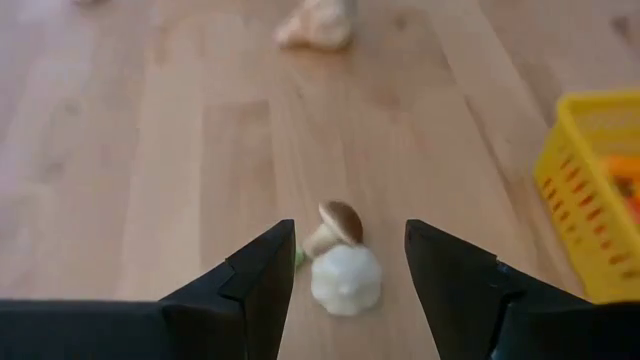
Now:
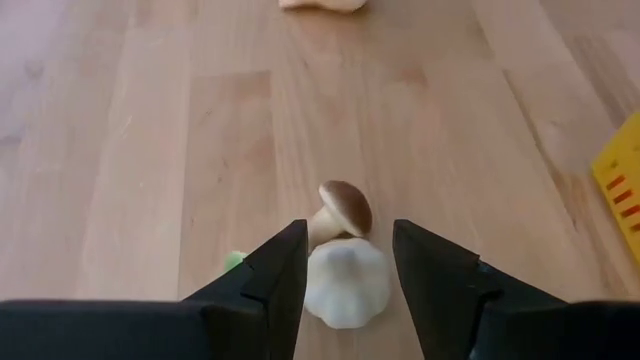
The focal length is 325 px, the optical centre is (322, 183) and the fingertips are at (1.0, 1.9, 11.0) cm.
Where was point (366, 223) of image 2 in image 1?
[358, 234]
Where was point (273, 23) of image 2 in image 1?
[270, 59]
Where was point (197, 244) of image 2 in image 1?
[214, 244]
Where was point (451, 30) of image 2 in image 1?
[421, 62]
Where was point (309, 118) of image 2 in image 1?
[302, 140]
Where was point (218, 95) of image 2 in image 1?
[226, 122]
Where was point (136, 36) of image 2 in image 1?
[155, 73]
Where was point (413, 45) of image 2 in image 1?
[389, 76]
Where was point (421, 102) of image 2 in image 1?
[396, 124]
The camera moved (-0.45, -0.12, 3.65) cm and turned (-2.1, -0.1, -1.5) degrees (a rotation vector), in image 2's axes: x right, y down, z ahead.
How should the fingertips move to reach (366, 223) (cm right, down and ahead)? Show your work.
Same point in image 1: (358, 234)
Lens distortion: small
Without the rotation = (358, 234) rotated by (2.1, 0.1, 1.5) degrees = (357, 223)
Disparity in x = 357 - 366 = -9 px, too small to triangulate
Depth ~ 13.8 cm
Right of the camera = (x - centre x) * depth / focal length = (366 - 322) * 13.8 / 325 = 1.9 cm
Down from the camera = (y - centre y) * depth / focal length = (223 - 183) * 13.8 / 325 = 1.7 cm
From the fingertips = (right, down, depth) - fingertips = (1.9, 1.7, 13.8) - (1.0, 1.9, 11.0) = (0.9, -0.2, 2.8) cm
If I closed now, would that point be between the fingertips? no
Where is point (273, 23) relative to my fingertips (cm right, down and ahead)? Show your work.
Same point in image 1: (270, 59)
Lens distortion: small
Without the rotation = (270, 59) rotated by (2.1, 0.1, 1.5) degrees = (273, 44)
Disparity in y = 44 - 23 = 21 px
Pixels from centre = 44 - 183 = -139 px
Depth = (focal length * move down - pixels from centre * move ahead) / disparity = (325 * (-0.12) - (-139) * 3.65) / 21 = (-39 - (-507.35)) / 21 = 468.35 / 21 = 22.3 cm
Right of the camera = (x - centre x) * depth / focal length = (273 - 322) * 22.3 / 325 = -3.4 cm
Down from the camera = (y - centre y) * depth / focal length = (23 - 183) * 22.3 / 325 = -11.0 cm
From the fingertips = (right, down, depth) - fingertips = (-3.4, -11.0, 22.3) - (1.0, 1.9, 11.0) = (-4.4, -12.9, 11.3) cm
If I closed now, would that point be between the fingertips? no
